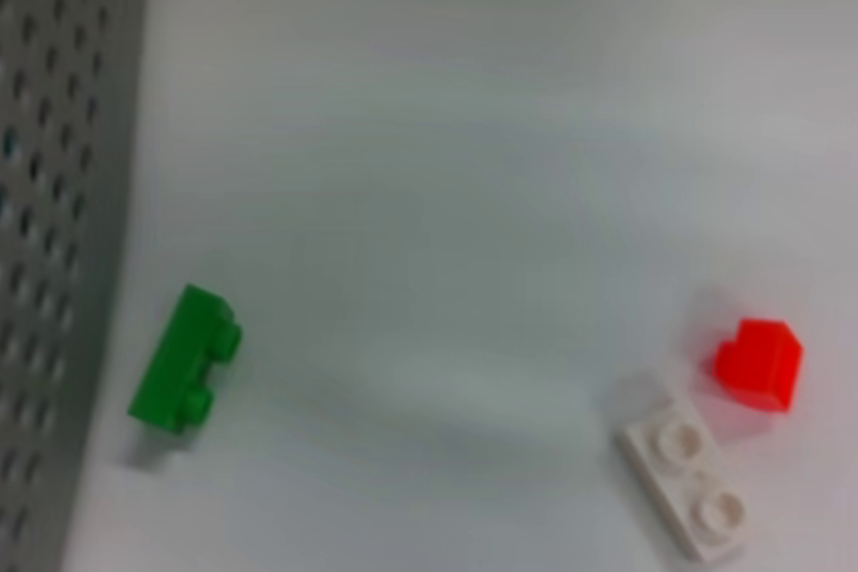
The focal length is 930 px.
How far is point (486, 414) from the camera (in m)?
0.21
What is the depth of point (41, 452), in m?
0.18
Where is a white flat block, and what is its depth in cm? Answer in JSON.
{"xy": [688, 481], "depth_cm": 19.7}
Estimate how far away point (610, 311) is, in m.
0.21
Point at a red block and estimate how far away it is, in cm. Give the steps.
Location: (758, 365)
Edges: (743, 404), (762, 319)
Apparent size = sqrt((762 - 743)^2 + (404 - 319)^2) = 87 px
True size ≈ 1.9 cm
Depth = focal length * true size / apparent size = 930 * 1.9 / 87 = 20.3 cm
